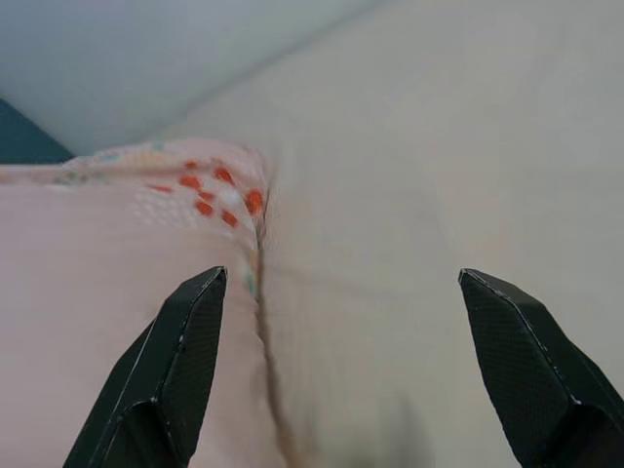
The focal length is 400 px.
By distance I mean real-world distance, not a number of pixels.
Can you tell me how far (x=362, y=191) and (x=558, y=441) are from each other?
423 millimetres

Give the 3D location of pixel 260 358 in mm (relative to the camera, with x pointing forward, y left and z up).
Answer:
(384, 49, -125)

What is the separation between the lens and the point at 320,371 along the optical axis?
1.186 ft

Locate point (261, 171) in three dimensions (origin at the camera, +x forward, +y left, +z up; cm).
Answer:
(61.3, 7.6, 9.1)

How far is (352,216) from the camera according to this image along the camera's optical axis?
466mm

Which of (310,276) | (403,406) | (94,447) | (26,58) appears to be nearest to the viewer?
(94,447)

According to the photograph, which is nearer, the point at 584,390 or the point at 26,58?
the point at 584,390

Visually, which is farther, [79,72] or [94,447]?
[79,72]

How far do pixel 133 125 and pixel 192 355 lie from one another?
0.94m

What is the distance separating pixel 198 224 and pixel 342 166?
0.684 ft

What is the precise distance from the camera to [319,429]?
33.0 centimetres

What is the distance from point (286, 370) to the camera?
0.38 m

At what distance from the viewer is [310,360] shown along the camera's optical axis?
0.37 metres

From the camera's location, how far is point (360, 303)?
0.39 meters

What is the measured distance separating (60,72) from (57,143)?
16.2cm

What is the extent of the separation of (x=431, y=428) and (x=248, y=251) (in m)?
0.27

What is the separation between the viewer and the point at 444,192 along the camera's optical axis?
0.43 meters

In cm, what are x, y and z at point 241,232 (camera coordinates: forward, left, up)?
(47.1, 8.3, -0.3)

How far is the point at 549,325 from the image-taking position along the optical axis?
81mm

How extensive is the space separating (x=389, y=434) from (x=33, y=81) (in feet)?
3.15

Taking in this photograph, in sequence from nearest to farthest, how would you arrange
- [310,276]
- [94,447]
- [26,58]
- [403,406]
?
[94,447]
[403,406]
[310,276]
[26,58]

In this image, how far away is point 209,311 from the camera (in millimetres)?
97

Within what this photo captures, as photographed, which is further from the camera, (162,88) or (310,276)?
(162,88)
